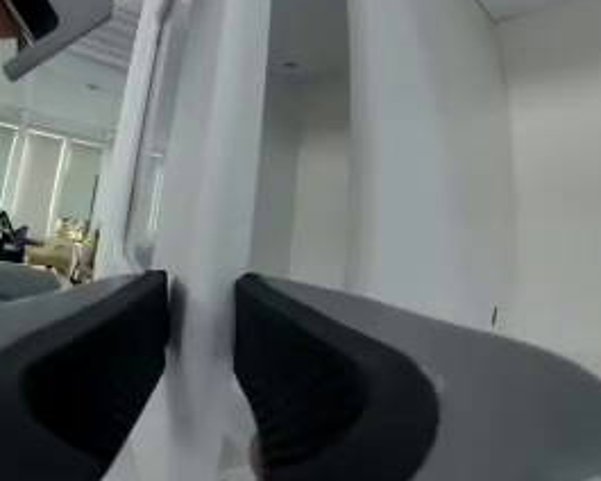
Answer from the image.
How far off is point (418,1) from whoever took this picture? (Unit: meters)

about 0.164 meters

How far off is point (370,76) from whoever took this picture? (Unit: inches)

about 5.3 inches

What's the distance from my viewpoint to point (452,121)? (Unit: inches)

about 7.7 inches

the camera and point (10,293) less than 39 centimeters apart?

no

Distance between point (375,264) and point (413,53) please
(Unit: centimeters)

about 10.4 centimeters

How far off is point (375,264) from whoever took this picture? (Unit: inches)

about 6.3 inches

